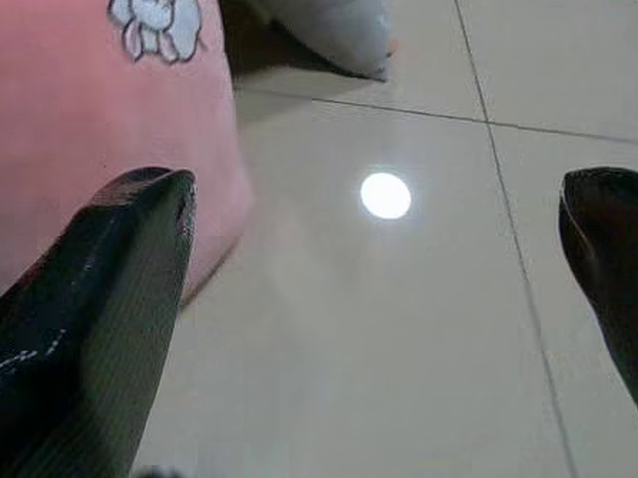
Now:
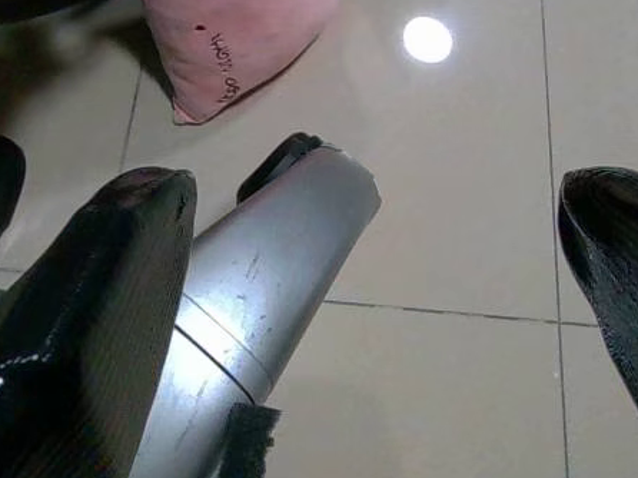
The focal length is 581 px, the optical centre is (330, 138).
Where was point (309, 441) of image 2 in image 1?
out of view
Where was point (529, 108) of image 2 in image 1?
[509, 305]
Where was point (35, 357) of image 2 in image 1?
on the gripper
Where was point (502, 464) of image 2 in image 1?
out of view
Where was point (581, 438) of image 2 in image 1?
out of view
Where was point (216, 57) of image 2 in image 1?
hidden
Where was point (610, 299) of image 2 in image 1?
on the gripper
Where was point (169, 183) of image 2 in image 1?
on the gripper
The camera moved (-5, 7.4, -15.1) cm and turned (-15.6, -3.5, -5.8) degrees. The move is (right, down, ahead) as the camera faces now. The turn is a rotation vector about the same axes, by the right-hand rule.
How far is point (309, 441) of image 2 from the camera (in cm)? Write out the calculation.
Same point in image 1: out of view, so can't triangulate
Depth by eye ≈ 62.7 cm
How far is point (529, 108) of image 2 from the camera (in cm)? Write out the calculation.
Same point in image 1: (509, 305)
Lens distortion: small
Without the rotation = (509, 305) rotated by (15.6, 3.5, 5.8) degrees = (530, 163)
Disparity in y = 163 − 108 = 55 px
Pixels from centre = 163 − 138 = 25 px
Depth = (focal length × move down − pixels from centre × move ahead) ÷ disparity = (581 × 7.4 − 25 × (-15.1)) ÷ 55 = (4299.4 − (-377.5)) ÷ 55 = 4676.9 ÷ 55 = 85.0 cm
